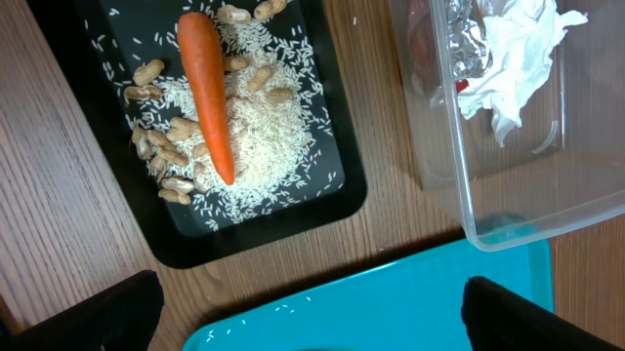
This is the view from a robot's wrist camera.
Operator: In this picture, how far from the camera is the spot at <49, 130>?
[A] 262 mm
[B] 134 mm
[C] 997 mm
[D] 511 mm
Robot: A
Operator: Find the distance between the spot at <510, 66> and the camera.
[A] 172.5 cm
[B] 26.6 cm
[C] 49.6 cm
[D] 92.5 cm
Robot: B
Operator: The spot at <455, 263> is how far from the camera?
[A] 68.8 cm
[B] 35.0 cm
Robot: B
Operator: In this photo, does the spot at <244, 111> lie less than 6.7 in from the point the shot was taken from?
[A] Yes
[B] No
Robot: B
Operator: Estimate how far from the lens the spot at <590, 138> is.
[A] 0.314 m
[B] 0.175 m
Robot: A
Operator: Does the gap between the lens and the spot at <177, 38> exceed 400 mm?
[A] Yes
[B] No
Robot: B
